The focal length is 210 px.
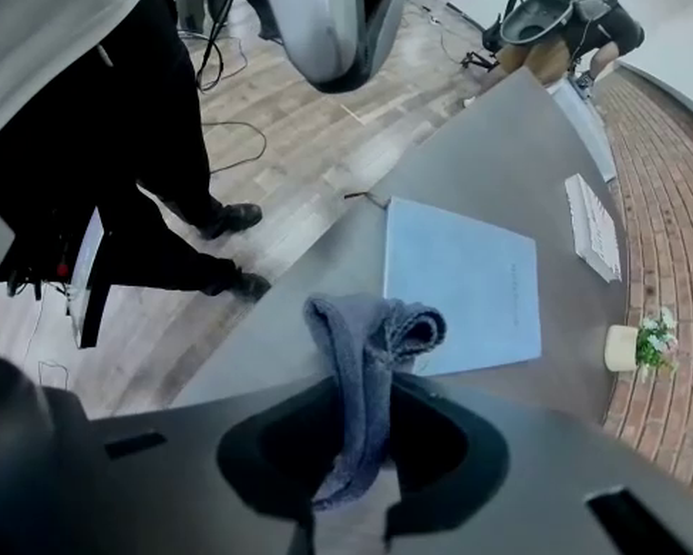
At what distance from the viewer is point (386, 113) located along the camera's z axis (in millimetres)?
1114

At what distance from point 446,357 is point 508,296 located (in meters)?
0.107

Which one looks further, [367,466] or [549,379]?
[549,379]

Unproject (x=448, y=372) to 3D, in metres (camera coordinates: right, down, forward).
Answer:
(0.088, 0.084, 0.167)

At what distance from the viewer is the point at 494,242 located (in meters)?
0.203

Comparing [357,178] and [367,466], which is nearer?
[367,466]

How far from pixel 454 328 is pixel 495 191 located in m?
0.191

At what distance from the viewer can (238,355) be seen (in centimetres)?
14.6

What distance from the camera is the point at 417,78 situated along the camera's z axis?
4.029 ft

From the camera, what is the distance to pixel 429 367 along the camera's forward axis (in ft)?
0.534

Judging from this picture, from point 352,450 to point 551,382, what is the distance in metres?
0.334

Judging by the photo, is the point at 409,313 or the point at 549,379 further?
the point at 549,379

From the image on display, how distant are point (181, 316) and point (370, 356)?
981mm

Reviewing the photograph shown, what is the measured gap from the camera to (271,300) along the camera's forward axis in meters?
0.155

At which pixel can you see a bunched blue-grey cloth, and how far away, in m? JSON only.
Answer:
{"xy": [367, 336], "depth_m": 0.104}

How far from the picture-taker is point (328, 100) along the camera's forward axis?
1036 mm

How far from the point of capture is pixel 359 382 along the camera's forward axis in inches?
3.46

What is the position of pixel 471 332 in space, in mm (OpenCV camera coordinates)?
(116, 53, 179)
